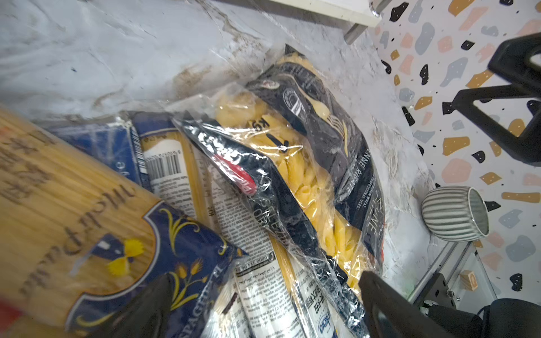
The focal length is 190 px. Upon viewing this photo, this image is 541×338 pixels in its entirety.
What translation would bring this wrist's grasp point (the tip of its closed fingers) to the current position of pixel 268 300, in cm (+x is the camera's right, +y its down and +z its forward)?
(0.2, 3.9, 5.6)

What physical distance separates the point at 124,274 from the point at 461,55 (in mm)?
680

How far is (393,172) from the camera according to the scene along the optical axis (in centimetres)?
38.6

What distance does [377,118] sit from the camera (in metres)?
0.408

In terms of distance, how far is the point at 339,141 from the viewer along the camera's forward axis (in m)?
0.171

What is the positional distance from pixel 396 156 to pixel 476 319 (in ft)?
0.880

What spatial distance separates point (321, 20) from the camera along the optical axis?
39.6 centimetres

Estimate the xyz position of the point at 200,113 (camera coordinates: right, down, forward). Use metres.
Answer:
(-0.039, -0.035, 0.111)

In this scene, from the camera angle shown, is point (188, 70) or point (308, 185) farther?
point (188, 70)

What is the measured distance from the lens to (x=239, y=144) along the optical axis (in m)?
0.120

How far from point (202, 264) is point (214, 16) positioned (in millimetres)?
304

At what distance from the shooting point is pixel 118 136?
0.149 m

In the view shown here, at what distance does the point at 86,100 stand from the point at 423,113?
67.1 centimetres

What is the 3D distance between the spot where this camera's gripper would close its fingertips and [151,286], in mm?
52

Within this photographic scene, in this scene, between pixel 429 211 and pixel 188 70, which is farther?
pixel 429 211

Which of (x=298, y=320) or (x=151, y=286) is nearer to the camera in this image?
(x=151, y=286)

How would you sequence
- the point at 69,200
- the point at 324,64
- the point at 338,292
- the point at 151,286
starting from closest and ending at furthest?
the point at 151,286 → the point at 69,200 → the point at 338,292 → the point at 324,64

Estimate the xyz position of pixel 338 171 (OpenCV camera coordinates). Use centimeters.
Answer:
(6.1, -0.6, 16.3)

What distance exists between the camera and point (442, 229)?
35.9 cm

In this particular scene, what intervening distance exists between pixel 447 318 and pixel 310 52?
17.91 inches

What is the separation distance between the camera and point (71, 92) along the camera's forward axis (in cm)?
17.0

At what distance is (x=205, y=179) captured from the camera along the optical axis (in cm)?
16.4

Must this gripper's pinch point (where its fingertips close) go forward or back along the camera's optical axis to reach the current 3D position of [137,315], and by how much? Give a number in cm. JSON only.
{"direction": "back", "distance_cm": 2.4}

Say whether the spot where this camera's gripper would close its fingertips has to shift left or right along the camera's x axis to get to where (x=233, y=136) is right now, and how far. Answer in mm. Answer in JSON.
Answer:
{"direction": "left", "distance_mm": 20}

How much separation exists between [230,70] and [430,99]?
522mm

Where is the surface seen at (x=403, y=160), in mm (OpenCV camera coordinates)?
(298, -37, 417)

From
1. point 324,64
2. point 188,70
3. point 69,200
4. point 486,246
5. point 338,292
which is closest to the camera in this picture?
point 69,200
